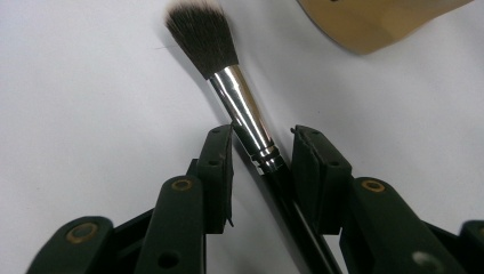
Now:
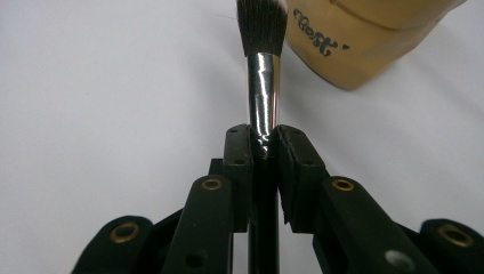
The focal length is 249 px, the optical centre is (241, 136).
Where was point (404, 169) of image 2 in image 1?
[414, 168]
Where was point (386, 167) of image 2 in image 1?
[391, 164]
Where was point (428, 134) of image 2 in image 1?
[454, 123]
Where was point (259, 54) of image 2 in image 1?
moved
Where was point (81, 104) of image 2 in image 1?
out of view
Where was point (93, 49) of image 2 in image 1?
out of view
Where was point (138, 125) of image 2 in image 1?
[64, 87]
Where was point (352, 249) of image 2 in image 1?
on the gripper
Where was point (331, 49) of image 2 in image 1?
out of view
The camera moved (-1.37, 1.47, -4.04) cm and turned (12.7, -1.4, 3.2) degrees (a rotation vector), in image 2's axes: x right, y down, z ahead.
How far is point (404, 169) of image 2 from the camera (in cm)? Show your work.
Match in image 1: (414, 168)
Lens distortion: small
Corrected for the turn = (414, 168) rotated by (-12.7, 1.4, -3.2) degrees = (436, 217)
Parallax in y = 217 - 169 = 48 px
Pixels from centre = 217 - 136 = 81 px
Depth = (focal length × move down - pixels from centre × move ahead) / parallax = (249 × 1.47 - 81 × (-4.04)) / 48 = (366.03 - (-327.24)) / 48 = 693.27 / 48 = 14.4 cm
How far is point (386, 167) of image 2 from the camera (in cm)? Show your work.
Match in image 1: (391, 164)
Lens distortion: small
Corrected for the turn = (391, 164) rotated by (-12.7, 1.4, -3.2) degrees = (410, 214)
Parallax in y = 214 - 167 = 47 px
Pixels from centre = 214 - 136 = 78 px
Depth = (focal length × move down - pixels from centre × move ahead) / parallax = (249 × 1.47 - 78 × (-4.04)) / 47 = (366.03 - (-315.12)) / 47 = 681.15 / 47 = 14.5 cm
